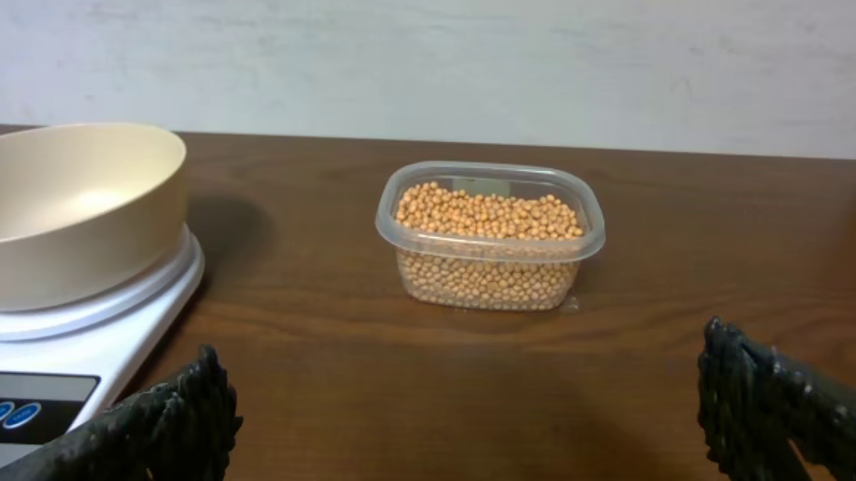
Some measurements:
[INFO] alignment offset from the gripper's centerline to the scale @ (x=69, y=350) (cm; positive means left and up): (23, -12)
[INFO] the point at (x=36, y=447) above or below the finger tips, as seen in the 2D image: below
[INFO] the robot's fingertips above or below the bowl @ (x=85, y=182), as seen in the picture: below
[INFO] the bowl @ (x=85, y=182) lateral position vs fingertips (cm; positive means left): 29
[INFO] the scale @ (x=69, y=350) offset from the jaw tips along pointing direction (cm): 15
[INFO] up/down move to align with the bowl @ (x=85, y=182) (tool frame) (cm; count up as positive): -6
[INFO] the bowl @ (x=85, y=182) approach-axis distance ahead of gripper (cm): 27
